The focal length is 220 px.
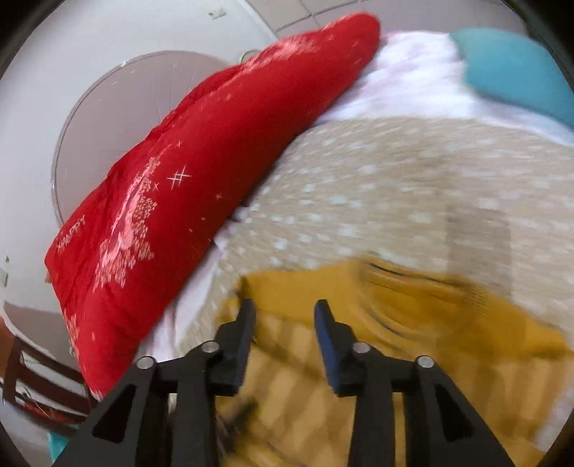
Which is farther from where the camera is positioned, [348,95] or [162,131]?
[162,131]

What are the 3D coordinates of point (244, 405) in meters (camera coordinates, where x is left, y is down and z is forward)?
(0.039, 0.159, 0.175)

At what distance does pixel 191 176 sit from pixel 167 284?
0.617 feet

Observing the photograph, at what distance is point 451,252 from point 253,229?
24.5cm

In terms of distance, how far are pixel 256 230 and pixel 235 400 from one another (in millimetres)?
214

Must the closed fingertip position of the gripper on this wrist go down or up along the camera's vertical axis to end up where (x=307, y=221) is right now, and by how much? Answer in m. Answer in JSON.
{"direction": "up", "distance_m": 0.065}

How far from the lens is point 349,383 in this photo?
0.214 ft

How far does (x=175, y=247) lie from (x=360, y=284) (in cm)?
28.5

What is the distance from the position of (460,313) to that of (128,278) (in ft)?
1.44

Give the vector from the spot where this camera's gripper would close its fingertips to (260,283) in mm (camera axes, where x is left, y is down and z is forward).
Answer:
(28, 6, 113)

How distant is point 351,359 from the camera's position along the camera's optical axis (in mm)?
75

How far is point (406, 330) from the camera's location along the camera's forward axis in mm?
149

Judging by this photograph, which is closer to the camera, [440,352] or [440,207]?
[440,352]

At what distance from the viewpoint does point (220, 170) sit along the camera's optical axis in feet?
1.07

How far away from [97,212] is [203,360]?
2.535 ft

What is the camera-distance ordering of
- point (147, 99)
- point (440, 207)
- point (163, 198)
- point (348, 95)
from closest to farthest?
point (440, 207) → point (163, 198) → point (348, 95) → point (147, 99)

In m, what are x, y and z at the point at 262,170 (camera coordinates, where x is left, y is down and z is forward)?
(0.040, -0.132, 0.371)

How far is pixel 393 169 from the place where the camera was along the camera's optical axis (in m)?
0.23

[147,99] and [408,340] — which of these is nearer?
[408,340]

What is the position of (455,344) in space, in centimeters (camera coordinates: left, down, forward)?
(-13.1, 7.5, 11.8)

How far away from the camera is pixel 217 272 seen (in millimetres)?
304

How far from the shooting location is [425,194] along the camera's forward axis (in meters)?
0.19

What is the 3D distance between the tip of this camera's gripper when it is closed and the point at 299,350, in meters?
0.09

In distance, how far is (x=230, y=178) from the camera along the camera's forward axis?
0.34 m

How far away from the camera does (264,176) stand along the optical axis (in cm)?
37.6

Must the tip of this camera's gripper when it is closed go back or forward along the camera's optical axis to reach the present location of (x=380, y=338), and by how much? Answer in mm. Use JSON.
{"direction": "forward", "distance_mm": 29}

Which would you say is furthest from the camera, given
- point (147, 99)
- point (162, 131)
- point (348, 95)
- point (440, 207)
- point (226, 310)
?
point (147, 99)
